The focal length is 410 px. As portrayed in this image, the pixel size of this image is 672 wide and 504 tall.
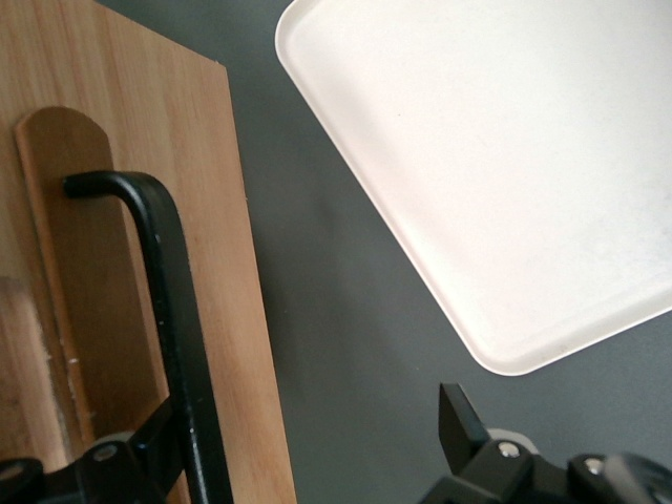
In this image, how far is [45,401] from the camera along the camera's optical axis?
0.392 ft

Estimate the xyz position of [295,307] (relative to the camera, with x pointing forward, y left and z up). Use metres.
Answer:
(0.422, 0.047, -0.057)

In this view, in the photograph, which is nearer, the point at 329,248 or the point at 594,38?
the point at 594,38

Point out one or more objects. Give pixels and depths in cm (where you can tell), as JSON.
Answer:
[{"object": "cream tray", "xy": [492, 158], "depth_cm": 33.5}, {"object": "thin black wire handle", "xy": [179, 315]}]

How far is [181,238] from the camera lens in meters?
0.13

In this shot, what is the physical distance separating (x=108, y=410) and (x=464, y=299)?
0.30 m

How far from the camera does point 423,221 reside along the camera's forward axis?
0.36 meters

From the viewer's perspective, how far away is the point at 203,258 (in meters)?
0.19

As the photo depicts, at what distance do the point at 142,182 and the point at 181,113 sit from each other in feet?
0.30

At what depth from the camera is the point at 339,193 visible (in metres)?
0.39

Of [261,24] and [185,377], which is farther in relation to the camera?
[261,24]

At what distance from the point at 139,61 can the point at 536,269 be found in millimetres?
316

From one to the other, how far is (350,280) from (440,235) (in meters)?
0.10

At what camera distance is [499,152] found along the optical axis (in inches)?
13.12

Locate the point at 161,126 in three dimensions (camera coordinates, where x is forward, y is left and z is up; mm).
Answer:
(185, 82, 58)

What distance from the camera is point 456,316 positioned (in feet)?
1.20

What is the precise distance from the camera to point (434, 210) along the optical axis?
1.174 feet

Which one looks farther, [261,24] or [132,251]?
[261,24]
